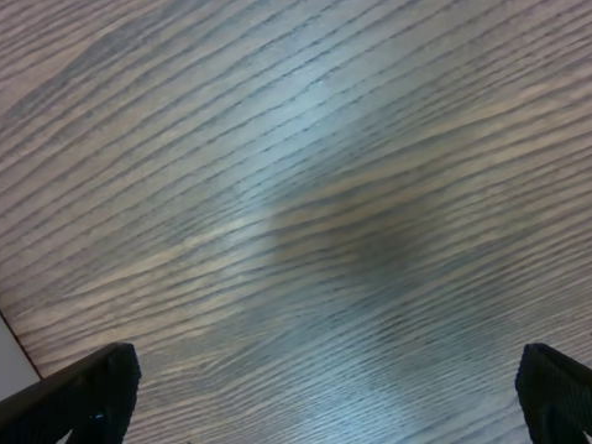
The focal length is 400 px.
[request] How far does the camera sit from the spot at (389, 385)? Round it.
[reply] 0.24 m
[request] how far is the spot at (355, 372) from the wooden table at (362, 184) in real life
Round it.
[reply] 0.11 m
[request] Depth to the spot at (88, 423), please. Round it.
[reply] 0.08 m
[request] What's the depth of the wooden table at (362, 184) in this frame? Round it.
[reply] 0.22 m
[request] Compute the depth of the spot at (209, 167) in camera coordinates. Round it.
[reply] 0.23 m
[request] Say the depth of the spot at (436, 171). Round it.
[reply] 0.22 m
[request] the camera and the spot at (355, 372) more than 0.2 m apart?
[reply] yes
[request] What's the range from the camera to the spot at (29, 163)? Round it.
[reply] 0.24 m
